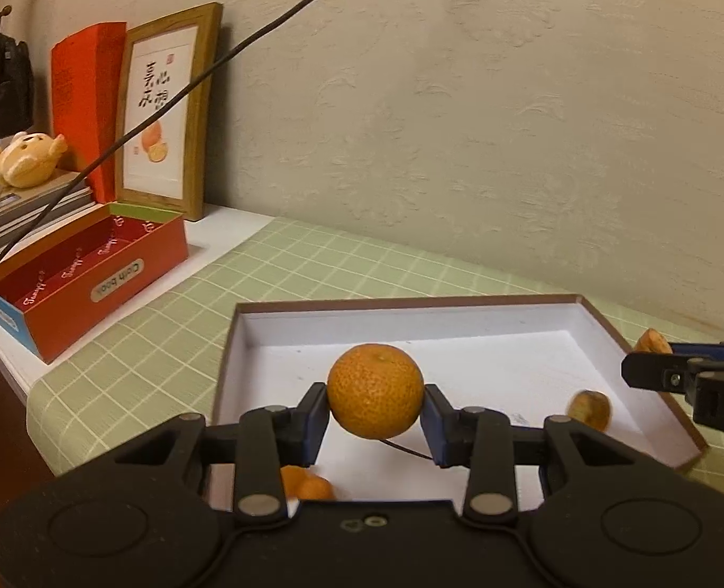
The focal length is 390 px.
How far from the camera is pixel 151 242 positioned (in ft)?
1.30

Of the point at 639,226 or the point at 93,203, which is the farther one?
the point at 93,203

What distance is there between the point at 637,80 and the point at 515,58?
5.83 inches

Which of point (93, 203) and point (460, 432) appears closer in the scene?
point (460, 432)

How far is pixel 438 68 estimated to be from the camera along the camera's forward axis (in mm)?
411

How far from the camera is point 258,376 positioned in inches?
11.89

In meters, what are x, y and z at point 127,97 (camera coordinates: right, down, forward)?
(-0.438, -0.364, 0.567)

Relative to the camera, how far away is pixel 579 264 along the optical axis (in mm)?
445

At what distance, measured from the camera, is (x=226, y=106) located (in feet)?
1.82

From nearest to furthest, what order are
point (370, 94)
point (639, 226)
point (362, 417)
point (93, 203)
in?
1. point (362, 417)
2. point (639, 226)
3. point (370, 94)
4. point (93, 203)

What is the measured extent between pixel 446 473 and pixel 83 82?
2.801 ft

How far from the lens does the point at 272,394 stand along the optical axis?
28.7cm

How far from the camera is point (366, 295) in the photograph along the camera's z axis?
1.338 feet

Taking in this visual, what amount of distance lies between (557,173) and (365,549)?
0.47 m

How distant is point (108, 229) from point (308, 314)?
0.39m

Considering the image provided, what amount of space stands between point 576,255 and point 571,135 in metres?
0.15

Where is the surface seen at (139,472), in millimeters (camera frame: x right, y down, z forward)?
(-44, 35, 63)

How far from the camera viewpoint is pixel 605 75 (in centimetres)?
33.0

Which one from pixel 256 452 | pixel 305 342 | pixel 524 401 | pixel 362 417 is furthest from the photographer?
pixel 305 342

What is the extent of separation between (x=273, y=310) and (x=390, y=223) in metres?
0.27

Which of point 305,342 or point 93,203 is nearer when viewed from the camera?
point 305,342

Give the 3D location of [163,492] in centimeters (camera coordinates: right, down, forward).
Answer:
(-3.7, 3.6, 5.9)

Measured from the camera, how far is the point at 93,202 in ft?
2.14
